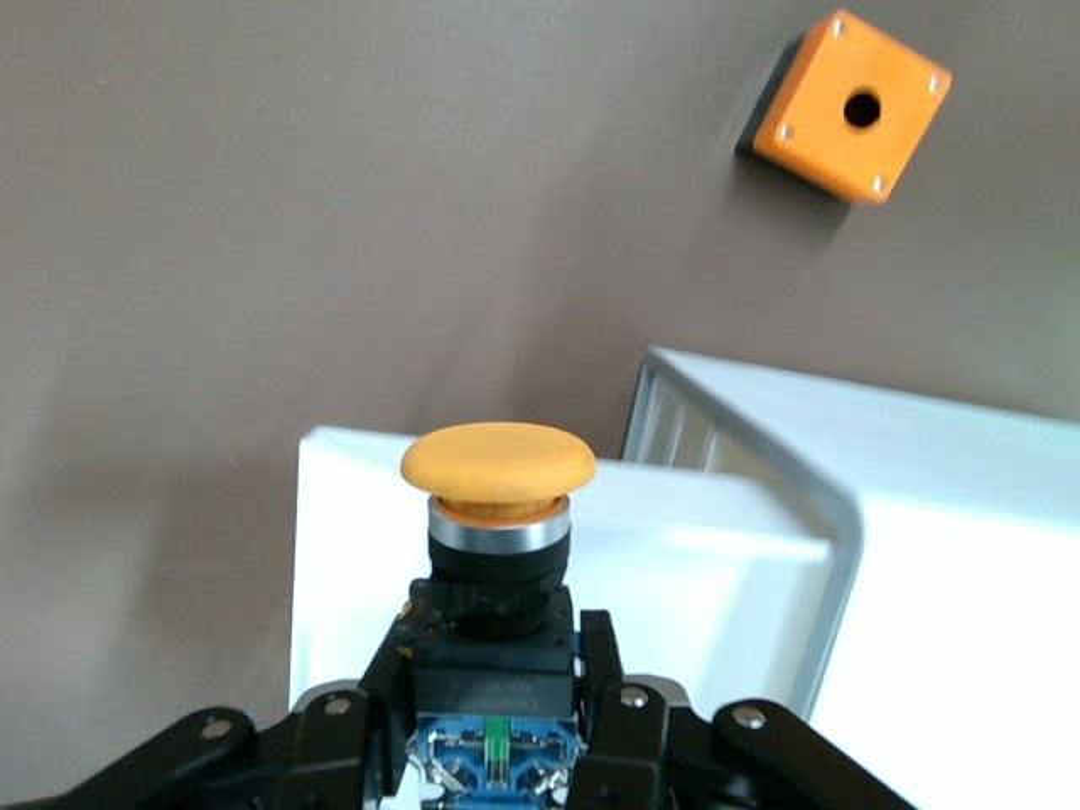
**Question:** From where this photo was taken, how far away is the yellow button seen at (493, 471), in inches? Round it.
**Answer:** About 5 in from the camera.

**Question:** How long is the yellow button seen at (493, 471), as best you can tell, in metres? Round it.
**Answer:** Around 0.04 m long.

